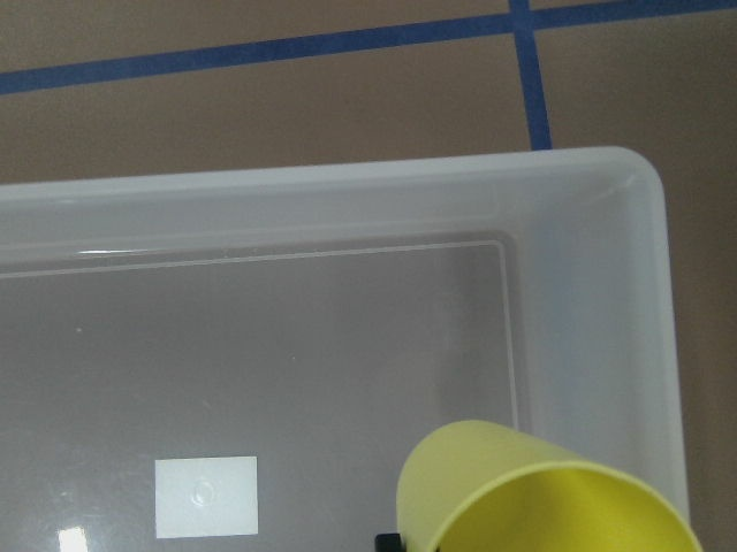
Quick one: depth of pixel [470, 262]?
249 millimetres
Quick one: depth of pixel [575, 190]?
179 millimetres
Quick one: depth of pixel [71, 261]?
241 millimetres
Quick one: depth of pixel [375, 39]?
251 millimetres
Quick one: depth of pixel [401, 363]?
246 millimetres
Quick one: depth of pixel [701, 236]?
255 millimetres
